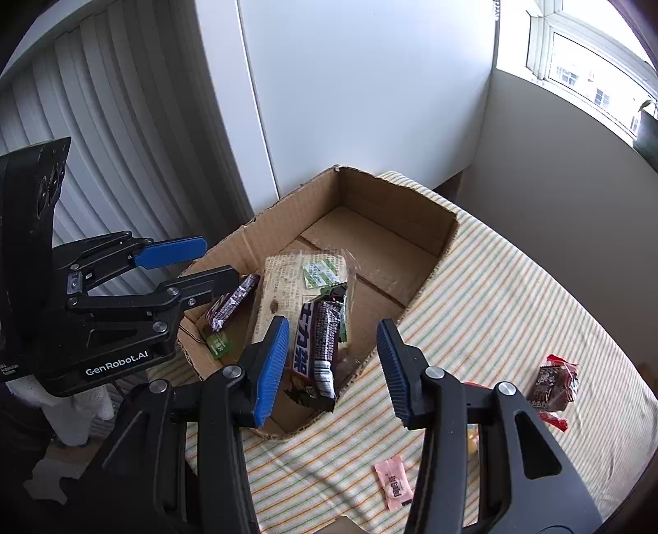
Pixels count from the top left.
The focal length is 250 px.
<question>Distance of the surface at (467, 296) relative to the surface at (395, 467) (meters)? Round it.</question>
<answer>roughly 0.18 m</answer>
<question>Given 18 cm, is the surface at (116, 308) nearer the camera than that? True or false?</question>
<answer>true</answer>
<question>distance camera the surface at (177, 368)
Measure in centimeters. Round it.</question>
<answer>roughly 21 cm</answer>
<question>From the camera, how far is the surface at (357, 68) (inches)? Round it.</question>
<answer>roughly 10 in</answer>
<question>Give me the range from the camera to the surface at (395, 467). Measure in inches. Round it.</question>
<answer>roughly 6 in</answer>
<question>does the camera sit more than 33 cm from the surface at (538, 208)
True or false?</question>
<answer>true</answer>
